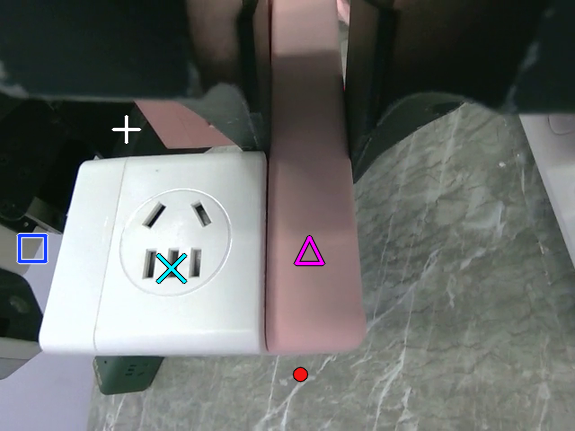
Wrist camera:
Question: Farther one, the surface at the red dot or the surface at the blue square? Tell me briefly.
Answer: The surface at the red dot, I'd say.

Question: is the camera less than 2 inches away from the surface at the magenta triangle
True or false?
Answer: false

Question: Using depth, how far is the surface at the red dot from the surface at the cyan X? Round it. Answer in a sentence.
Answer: It comes to 9 inches.

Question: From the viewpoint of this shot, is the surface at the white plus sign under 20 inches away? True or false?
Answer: true

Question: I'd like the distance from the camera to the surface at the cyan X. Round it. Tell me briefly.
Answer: Close to 4 inches.

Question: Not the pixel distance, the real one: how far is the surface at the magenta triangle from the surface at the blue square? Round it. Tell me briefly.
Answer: Approximately 6 inches.

